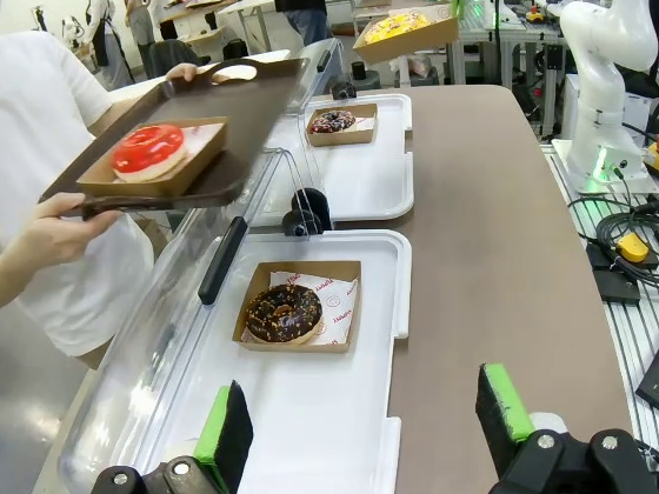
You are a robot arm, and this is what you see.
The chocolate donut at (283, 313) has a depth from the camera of 50.7 cm.
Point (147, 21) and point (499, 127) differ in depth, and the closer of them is point (499, 127).
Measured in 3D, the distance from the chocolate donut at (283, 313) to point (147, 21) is 448.1 cm.
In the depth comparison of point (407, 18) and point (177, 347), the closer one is point (177, 347).
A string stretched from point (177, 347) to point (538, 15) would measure 270.2 cm.
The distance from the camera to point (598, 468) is 8.4 cm.
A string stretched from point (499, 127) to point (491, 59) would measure 239.0 cm.
